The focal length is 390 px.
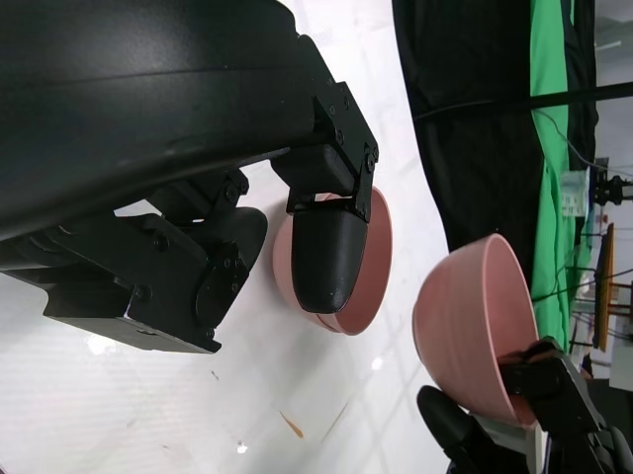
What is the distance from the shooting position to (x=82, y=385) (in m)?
0.214

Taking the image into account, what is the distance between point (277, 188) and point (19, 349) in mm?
203

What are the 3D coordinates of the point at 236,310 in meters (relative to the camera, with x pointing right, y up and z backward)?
(-0.065, -0.056, -0.299)

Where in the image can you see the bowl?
[470, 332]

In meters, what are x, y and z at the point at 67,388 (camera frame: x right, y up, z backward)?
(-0.136, -0.081, -0.208)

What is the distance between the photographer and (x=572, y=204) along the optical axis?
3.104 ft

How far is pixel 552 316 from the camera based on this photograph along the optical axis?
99.4cm

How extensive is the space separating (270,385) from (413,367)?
29.1cm

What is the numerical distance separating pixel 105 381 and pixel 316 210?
0.573 feet

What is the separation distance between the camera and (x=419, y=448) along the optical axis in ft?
1.908

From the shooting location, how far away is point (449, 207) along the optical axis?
0.950 m

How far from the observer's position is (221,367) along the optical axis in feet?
0.946

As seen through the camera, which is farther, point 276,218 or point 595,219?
point 595,219

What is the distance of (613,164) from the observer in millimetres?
1736

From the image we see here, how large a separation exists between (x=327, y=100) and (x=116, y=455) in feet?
0.786

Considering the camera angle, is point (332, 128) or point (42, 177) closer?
point (42, 177)

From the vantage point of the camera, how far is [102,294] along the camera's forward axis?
0.276 ft

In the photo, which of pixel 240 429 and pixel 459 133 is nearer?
pixel 240 429
